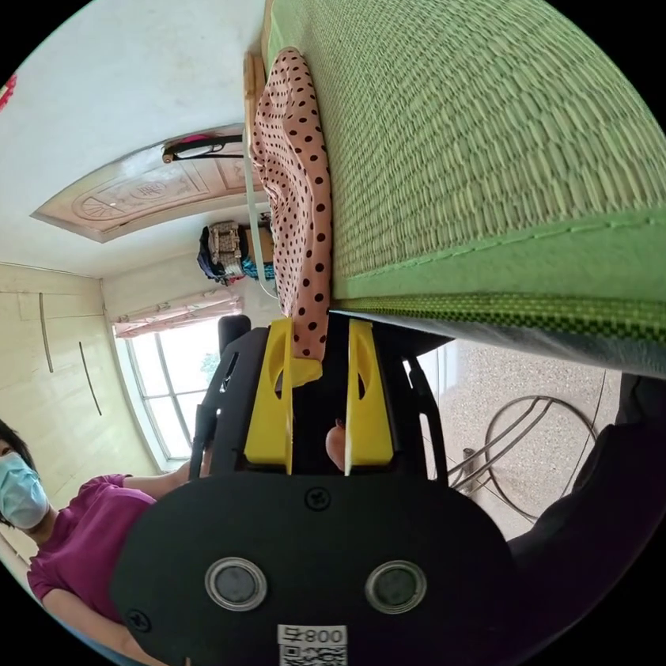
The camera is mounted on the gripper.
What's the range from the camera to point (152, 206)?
53.1in
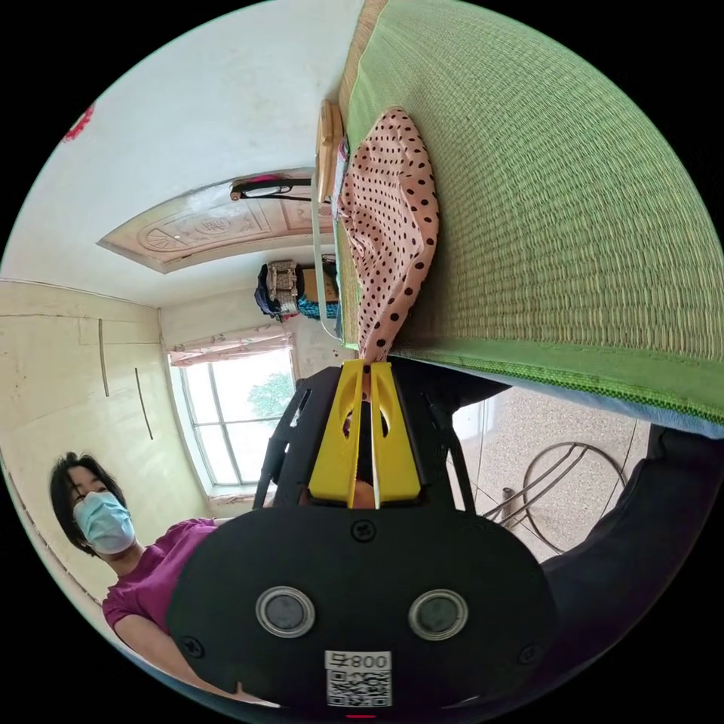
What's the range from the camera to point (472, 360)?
6.6in
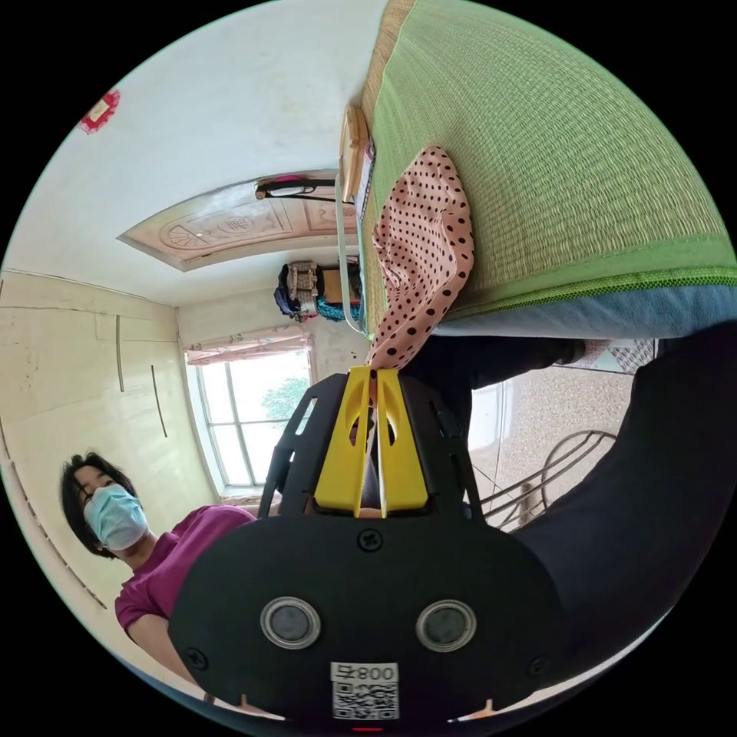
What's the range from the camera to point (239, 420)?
125.7in
